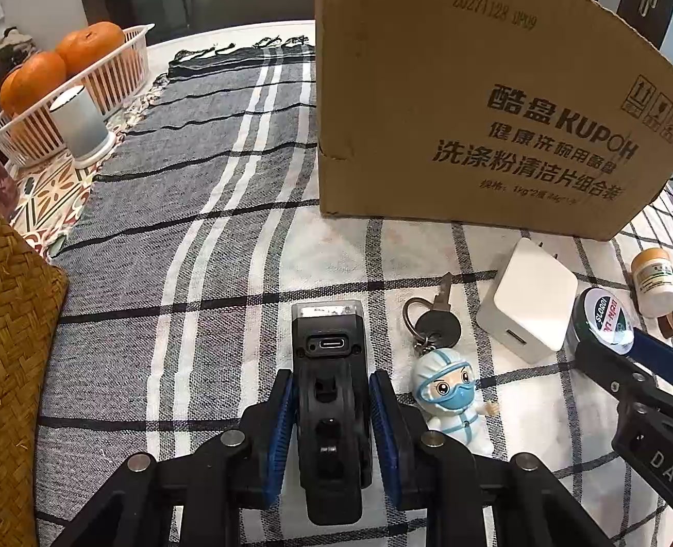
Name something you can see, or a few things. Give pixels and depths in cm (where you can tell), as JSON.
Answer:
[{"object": "white cup", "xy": [81, 122]}, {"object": "ring", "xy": [405, 312]}, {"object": "USB-C port", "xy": [331, 342], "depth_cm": 10.4}, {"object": "small masked figurine", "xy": [449, 398], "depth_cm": 10.6}]

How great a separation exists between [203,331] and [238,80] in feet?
0.885

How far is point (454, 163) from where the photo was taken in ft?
0.446

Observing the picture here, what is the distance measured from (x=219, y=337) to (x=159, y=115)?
0.239 m

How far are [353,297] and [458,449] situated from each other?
9.4cm

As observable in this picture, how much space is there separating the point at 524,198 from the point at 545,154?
3.5cm

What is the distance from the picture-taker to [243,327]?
0.142 metres

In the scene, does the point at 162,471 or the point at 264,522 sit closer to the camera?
the point at 162,471

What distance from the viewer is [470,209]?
0.165m

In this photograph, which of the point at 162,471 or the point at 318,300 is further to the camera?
the point at 318,300

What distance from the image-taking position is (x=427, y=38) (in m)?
0.083

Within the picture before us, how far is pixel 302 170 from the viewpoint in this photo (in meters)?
0.196

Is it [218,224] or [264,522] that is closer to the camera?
[264,522]

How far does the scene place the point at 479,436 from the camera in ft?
0.386

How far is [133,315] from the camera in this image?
14.1 centimetres

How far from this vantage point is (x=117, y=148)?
0.213m

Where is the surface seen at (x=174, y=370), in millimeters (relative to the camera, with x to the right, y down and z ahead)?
(-76, 44, 128)

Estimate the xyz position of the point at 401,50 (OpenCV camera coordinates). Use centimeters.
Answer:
(2.3, -7.8, 8.9)
